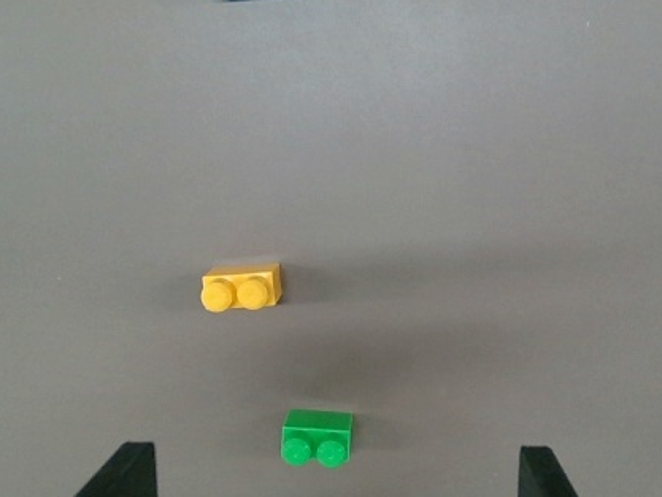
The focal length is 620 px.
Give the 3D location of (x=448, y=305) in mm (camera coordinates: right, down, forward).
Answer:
(112, 54, 580)

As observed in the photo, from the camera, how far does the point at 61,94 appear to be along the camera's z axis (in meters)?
0.57

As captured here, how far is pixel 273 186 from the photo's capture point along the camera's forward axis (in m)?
0.57

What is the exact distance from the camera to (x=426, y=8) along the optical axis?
52.7 cm

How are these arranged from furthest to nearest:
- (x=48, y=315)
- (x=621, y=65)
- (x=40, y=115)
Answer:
(x=48, y=315) > (x=40, y=115) > (x=621, y=65)

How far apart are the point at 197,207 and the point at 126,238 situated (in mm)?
75

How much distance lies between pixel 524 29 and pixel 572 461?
0.42m

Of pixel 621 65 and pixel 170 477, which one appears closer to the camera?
pixel 621 65

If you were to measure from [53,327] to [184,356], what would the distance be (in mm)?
129

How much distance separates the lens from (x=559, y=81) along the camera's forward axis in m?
0.53

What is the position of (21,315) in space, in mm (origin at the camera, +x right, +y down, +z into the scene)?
(-296, 63, 615)

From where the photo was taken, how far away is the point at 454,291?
1.893ft

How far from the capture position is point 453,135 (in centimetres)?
54.8

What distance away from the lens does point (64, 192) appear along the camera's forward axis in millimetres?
587

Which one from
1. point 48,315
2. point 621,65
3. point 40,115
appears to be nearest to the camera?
point 621,65

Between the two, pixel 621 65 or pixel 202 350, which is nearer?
pixel 621 65

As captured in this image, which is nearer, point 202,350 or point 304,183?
point 304,183

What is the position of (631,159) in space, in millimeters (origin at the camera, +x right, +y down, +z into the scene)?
(274, -81, 539)

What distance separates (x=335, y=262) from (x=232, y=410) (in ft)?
0.59

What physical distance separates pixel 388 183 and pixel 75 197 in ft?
0.95

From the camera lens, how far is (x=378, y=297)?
584 mm

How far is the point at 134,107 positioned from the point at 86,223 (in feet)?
0.39

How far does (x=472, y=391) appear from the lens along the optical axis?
0.59m
